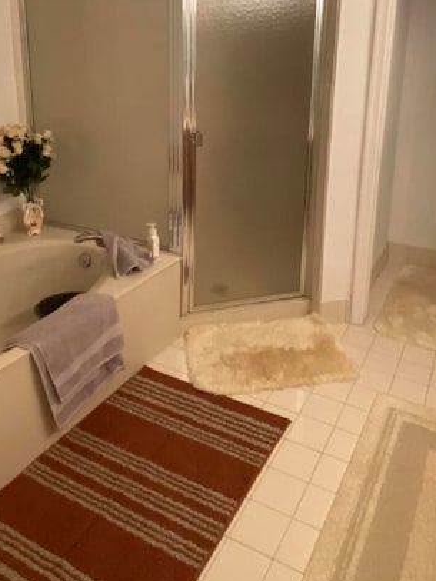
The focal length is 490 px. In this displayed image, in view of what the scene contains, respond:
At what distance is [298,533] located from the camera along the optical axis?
1703mm

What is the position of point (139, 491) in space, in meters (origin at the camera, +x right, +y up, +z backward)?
(-0.25, -0.62, -1.84)

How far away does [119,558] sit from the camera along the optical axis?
5.43ft

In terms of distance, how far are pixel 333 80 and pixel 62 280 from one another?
5.60 feet

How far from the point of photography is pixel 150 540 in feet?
5.59

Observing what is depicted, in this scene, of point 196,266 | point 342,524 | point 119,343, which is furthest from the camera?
point 196,266

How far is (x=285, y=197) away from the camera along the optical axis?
99.3 inches

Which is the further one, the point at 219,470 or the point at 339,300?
the point at 339,300

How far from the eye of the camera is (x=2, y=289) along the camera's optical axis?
2.50 meters

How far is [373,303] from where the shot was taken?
9.45ft

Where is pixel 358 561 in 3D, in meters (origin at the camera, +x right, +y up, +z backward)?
(0.41, -0.74, -1.62)

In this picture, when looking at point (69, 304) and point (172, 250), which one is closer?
point (69, 304)

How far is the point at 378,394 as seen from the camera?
7.28 ft

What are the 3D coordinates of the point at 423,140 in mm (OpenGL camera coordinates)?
(1344, 980, -2958)

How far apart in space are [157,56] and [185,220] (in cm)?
81

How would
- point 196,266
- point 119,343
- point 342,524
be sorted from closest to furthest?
point 342,524 < point 119,343 < point 196,266

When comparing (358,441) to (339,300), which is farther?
(339,300)

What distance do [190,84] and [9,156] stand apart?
1.00 metres

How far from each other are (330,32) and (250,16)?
39cm

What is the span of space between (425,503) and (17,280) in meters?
1.99

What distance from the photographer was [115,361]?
2.11 metres

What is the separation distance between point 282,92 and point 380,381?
1.43 metres

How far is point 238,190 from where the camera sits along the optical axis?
8.09 ft
